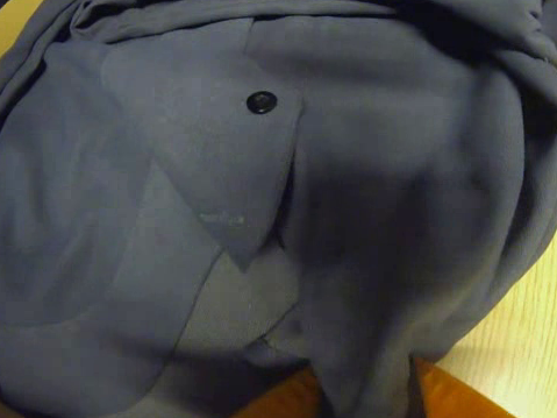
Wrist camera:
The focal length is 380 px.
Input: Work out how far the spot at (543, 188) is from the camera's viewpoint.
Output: Around 0.123 m.
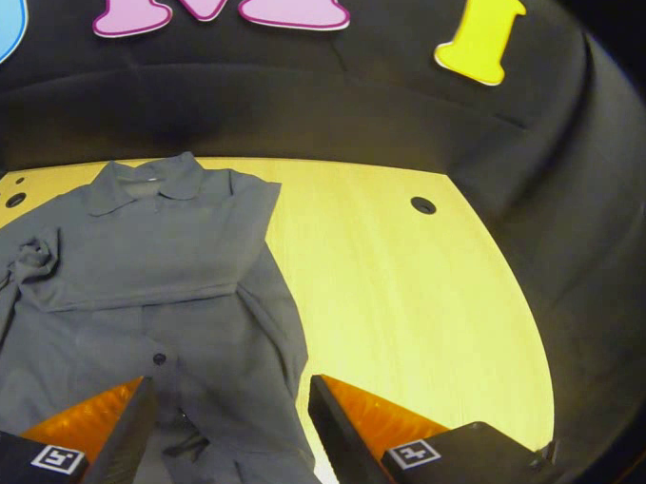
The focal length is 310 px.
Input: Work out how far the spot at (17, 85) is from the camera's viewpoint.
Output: Around 0.245 m.
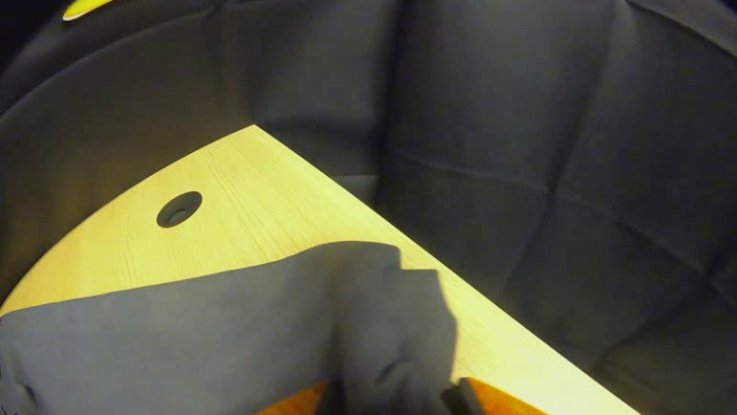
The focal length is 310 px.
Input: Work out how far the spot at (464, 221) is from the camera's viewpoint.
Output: Around 0.468 m.
